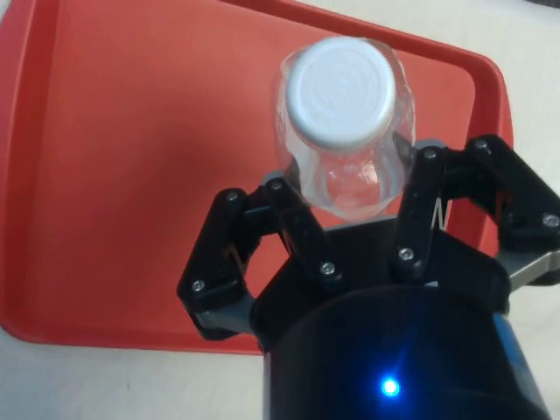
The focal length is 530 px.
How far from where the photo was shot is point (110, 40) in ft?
1.180

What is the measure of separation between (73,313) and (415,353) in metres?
0.327

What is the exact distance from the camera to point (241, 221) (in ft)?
0.611

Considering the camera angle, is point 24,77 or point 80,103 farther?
point 80,103

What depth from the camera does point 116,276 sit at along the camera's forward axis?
15.11 inches

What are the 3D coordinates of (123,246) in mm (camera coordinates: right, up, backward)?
(-113, -19, -382)

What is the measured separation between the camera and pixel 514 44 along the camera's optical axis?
0.454 metres

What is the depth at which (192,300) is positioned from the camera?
15.7 centimetres

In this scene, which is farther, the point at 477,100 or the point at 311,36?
the point at 477,100

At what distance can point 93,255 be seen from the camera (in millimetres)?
377

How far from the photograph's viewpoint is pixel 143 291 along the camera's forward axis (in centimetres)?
39.1

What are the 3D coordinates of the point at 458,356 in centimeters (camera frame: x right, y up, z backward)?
(3.4, -2.7, -10.4)

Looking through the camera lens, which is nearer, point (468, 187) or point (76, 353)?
point (468, 187)

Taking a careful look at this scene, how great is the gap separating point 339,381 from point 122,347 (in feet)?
1.018

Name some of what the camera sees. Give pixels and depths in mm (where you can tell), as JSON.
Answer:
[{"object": "cap", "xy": [339, 80]}, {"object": "tray", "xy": [131, 157], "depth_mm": 375}]

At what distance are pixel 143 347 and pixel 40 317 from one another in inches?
2.86

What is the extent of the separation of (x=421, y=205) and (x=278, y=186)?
5.3 centimetres

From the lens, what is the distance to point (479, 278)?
0.132 meters
